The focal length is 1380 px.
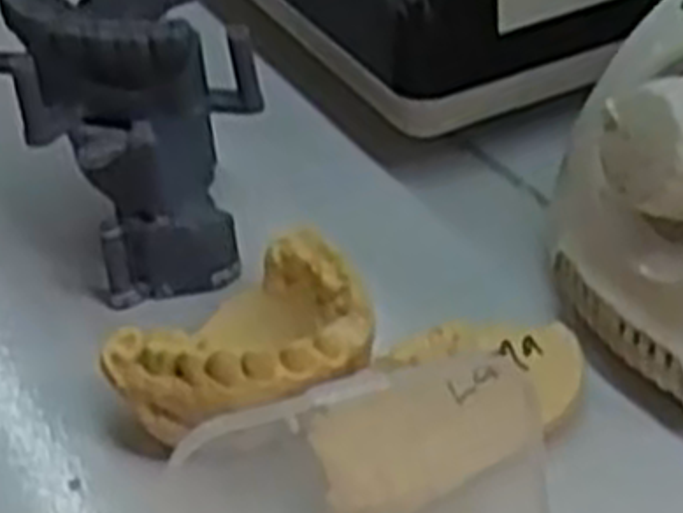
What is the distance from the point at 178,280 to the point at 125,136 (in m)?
0.039

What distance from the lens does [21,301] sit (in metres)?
0.337

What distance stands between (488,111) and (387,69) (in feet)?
0.107

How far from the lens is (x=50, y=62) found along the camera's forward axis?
31.0cm

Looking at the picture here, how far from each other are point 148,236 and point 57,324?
30 millimetres

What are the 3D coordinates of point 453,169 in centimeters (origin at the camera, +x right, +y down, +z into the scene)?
(3.0, -2.3, 37.0)

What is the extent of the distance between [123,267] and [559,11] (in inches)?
4.96

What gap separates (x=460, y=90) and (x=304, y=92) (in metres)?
0.055

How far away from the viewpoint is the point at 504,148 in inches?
14.53

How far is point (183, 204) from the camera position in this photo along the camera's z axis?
32.2cm

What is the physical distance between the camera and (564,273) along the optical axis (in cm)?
30.9

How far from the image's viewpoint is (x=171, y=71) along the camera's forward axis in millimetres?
309

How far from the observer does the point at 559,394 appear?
284mm

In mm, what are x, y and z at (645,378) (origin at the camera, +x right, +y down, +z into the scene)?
(65, 26, 290)

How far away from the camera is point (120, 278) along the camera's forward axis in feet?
1.078

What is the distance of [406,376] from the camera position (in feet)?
0.918

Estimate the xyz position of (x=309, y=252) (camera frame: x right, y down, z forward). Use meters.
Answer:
(-0.007, -0.001, 0.299)
